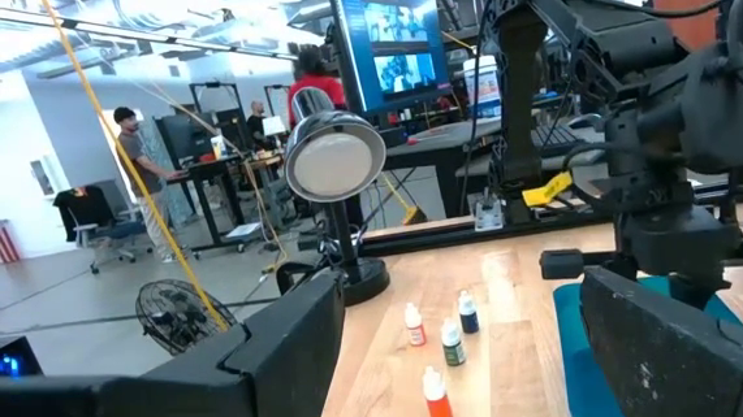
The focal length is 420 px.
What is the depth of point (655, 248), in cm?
29.5
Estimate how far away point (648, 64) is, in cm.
32.6
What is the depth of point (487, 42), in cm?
58.1
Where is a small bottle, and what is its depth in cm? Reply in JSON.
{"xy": [452, 341], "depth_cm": 42.5}
